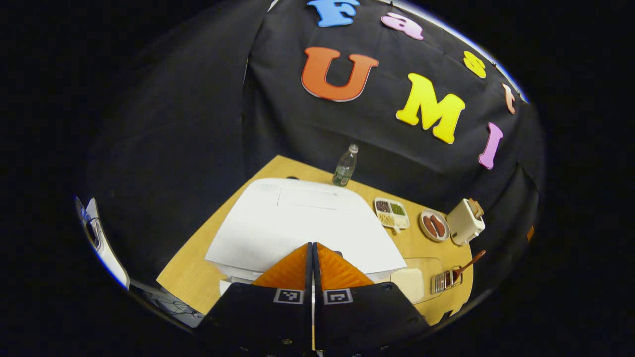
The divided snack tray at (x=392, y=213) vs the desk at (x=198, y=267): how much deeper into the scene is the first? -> 11.7 inches.
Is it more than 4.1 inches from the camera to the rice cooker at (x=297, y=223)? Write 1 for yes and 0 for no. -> 1
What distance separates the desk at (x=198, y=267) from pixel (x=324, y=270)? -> 13.5 inches.
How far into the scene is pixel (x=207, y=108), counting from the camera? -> 17.9 inches.
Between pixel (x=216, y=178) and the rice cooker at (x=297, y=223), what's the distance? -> 26.0 inches.
